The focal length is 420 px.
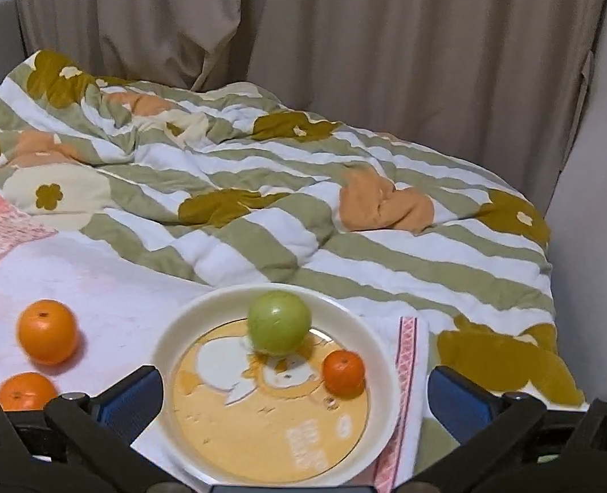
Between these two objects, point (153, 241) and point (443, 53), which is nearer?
point (153, 241)

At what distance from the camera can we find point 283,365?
1.188 feet

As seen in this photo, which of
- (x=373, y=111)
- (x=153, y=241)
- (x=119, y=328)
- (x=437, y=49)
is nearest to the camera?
(x=119, y=328)

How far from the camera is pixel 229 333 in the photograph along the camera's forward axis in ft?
1.245

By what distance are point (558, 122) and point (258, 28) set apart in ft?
3.323

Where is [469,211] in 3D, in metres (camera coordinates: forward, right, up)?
(0.967, 0.397, 0.086)

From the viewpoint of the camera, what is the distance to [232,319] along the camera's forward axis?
0.388m

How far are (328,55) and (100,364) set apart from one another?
128.2 centimetres

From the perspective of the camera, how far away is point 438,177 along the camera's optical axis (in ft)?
3.589

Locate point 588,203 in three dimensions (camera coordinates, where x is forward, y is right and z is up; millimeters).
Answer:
(947, 758, 125)

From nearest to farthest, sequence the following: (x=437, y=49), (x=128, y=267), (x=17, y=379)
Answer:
1. (x=17, y=379)
2. (x=128, y=267)
3. (x=437, y=49)

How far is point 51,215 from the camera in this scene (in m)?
0.782

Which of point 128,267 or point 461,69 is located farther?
point 461,69

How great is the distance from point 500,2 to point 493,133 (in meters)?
0.460

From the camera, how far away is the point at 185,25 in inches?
48.77

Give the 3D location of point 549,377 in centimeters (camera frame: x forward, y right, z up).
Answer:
(47.9, 32.9, -16.9)

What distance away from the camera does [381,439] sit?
0.285 m

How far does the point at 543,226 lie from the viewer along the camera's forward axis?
1017 millimetres

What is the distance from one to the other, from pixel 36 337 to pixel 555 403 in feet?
1.915

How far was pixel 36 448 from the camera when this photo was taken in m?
0.072

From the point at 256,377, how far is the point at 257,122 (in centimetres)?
97.1

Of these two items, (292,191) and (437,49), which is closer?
(292,191)

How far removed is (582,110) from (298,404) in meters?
1.230
